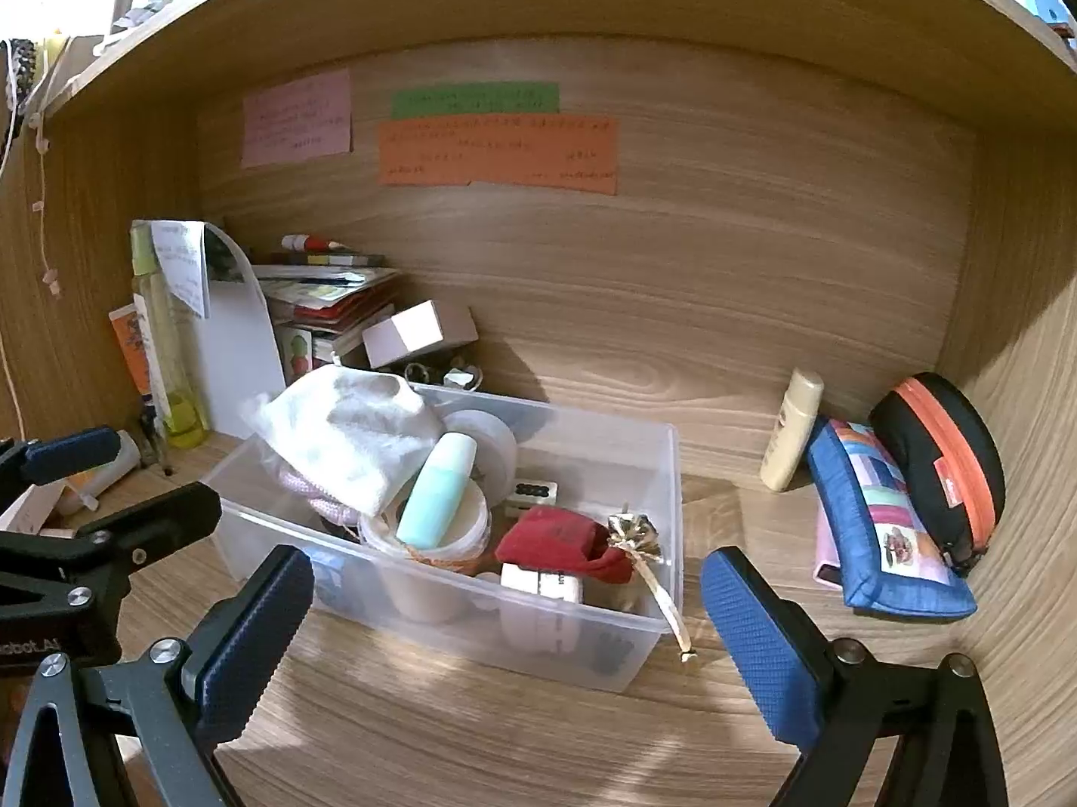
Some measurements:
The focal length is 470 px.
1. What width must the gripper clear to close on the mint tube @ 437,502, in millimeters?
24 millimeters
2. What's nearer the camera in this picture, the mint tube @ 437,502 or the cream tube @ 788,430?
the mint tube
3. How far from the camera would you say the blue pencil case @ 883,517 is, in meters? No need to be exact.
0.22 meters
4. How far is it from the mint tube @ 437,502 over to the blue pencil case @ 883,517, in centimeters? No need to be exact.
27 centimeters
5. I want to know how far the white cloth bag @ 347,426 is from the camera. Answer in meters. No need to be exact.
0.22 meters
